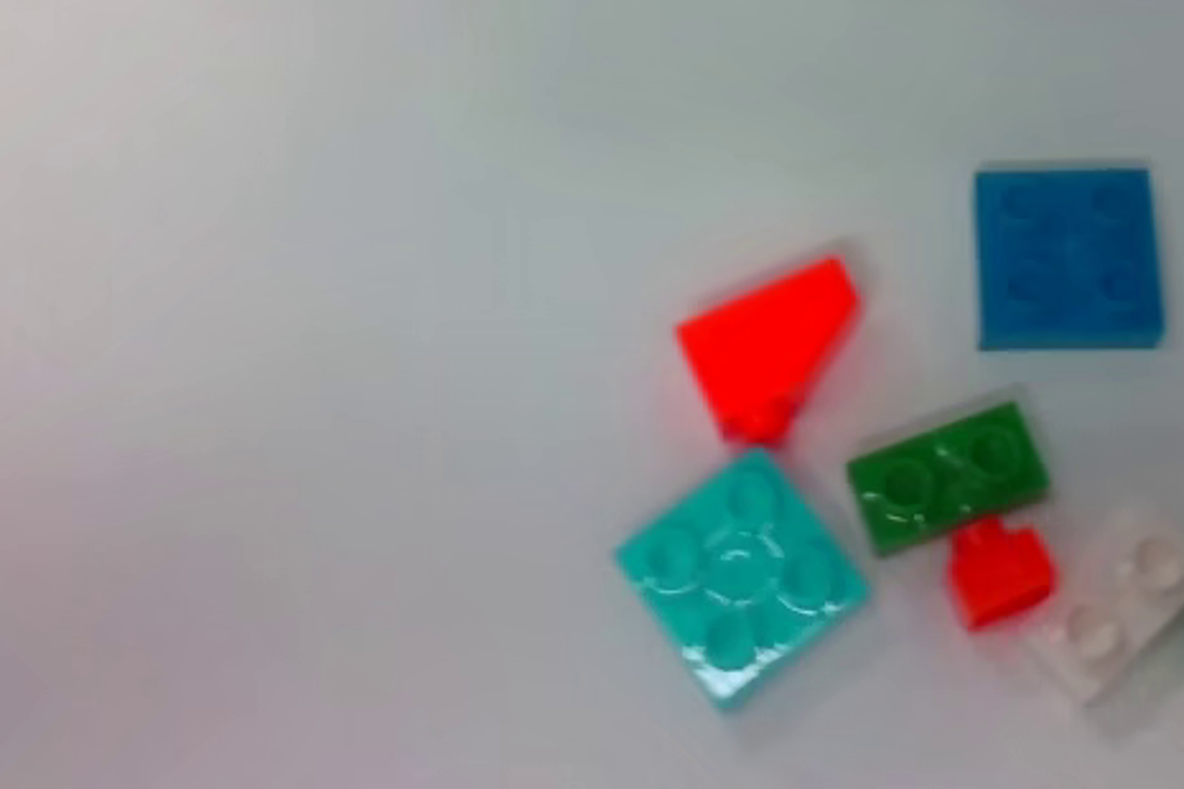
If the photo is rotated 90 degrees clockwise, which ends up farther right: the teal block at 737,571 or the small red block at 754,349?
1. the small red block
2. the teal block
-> 1
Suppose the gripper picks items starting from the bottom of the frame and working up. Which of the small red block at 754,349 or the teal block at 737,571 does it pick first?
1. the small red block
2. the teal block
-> 2
